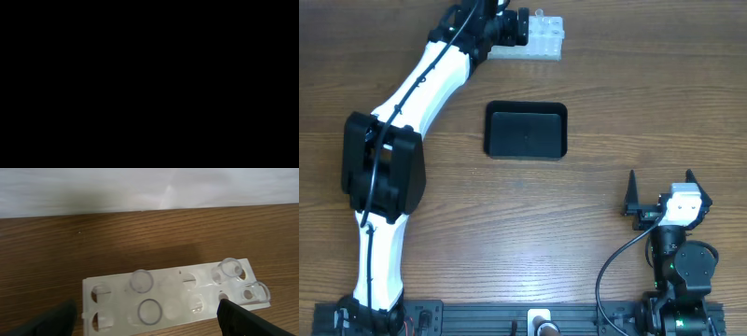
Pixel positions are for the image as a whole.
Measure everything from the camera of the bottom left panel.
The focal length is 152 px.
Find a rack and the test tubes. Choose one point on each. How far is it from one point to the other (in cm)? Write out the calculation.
Rack: at (174, 295), depth ≈ 14.6 cm
Test tubes: at (141, 281), depth ≈ 14.4 cm
Difference in the image plane ≈ 3.4 cm
Depth difference = 14.6 - 14.4 = 0.2 cm
Distance = √(difference in the image plane² + depth difference²) = √(3.4² + 0.2²) = 3.4 cm
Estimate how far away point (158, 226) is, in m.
0.283
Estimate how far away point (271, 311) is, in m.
0.250
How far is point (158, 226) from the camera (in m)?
0.283
